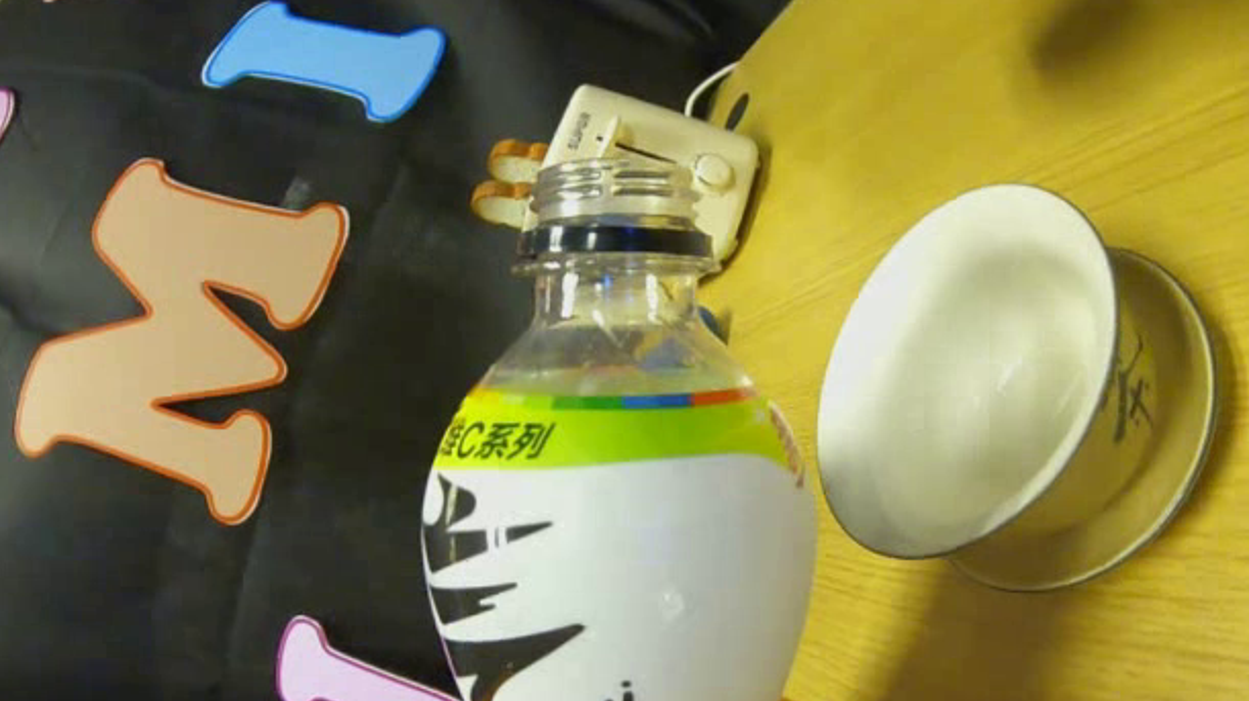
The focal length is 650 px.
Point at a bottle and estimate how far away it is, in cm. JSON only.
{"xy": [616, 501], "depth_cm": 7.7}
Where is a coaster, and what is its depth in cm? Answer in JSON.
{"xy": [1051, 563], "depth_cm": 12.5}
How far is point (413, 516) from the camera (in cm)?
58.8
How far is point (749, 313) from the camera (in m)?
0.412
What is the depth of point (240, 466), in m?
0.540
